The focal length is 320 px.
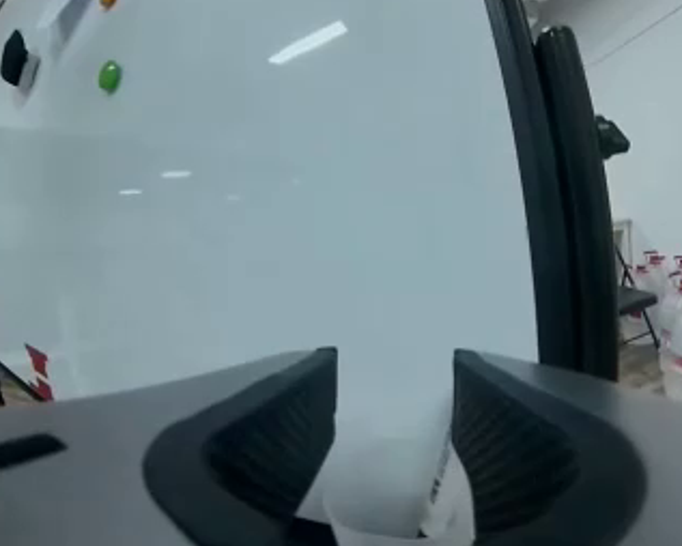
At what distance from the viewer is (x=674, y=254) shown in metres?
1.577

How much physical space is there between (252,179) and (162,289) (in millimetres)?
127

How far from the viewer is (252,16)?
7.28 inches

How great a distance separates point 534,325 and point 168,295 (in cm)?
25.7

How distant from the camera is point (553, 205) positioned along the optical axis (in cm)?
13.6

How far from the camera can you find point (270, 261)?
0.688ft

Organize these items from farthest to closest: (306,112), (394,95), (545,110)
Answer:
1. (306,112)
2. (394,95)
3. (545,110)

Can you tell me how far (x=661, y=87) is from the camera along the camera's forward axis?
53.11 inches

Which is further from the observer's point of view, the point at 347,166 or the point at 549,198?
the point at 347,166

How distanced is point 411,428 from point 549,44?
229 millimetres

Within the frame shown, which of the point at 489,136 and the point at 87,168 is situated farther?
the point at 87,168

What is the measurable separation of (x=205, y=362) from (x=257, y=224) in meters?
0.120

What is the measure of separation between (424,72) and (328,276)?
0.130 m

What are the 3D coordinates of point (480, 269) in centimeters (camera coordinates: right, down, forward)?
(7.2, 0.0, 16.0)

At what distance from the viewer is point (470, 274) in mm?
163

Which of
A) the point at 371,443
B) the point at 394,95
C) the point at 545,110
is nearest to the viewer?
the point at 545,110

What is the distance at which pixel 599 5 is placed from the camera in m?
1.612

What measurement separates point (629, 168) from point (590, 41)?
126.7 centimetres

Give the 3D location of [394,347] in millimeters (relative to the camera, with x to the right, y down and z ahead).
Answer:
(30, 43, 188)

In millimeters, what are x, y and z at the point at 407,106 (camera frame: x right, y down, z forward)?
(35, -90, 157)

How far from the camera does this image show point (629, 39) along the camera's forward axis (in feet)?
4.818

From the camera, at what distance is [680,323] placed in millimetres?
1102

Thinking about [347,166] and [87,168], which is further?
[87,168]
